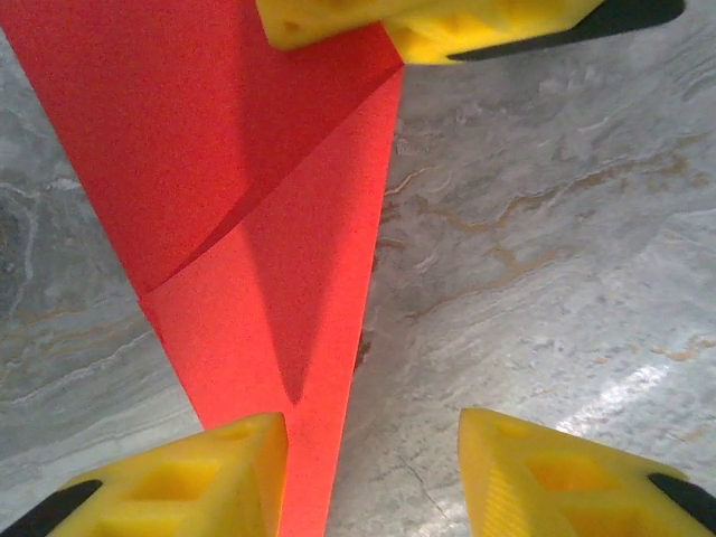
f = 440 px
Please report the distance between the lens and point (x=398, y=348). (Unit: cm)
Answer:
12.0 centimeters.
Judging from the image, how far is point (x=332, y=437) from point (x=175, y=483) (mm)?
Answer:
54 millimeters.
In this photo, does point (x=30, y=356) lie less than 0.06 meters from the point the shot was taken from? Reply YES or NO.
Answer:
NO.
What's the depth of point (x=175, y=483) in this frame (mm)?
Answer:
72 millimeters.
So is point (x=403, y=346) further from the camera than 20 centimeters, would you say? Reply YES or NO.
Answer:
NO.
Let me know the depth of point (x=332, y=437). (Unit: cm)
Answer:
11.9 centimeters.
